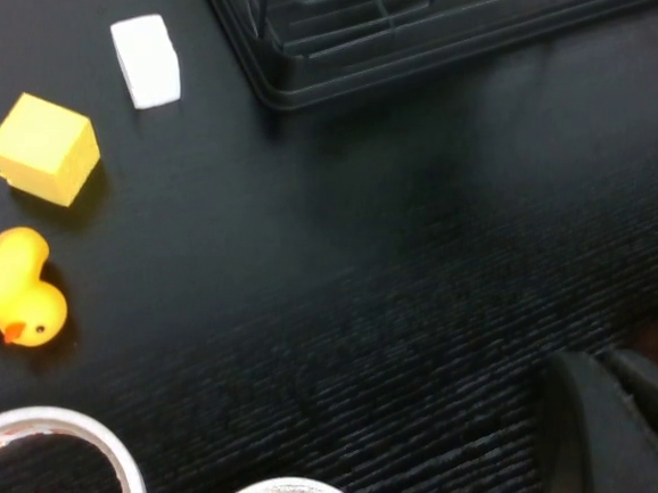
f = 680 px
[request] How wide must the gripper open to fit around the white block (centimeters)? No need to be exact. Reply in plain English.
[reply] 3 centimeters or so.
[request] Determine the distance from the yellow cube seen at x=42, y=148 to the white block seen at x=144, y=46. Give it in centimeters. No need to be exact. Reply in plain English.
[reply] Looks like 8 centimeters.
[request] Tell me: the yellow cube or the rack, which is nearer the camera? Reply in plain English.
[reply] The closer one is the yellow cube.
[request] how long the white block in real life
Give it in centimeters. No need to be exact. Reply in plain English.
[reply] I make the white block about 5 centimeters.
